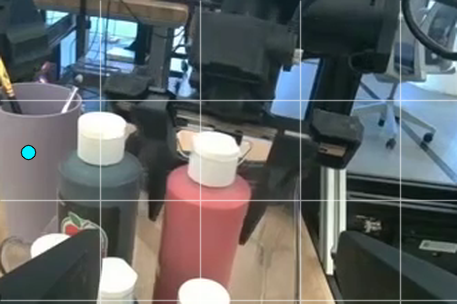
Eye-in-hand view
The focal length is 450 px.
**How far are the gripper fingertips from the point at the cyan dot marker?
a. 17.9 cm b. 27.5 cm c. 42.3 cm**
b

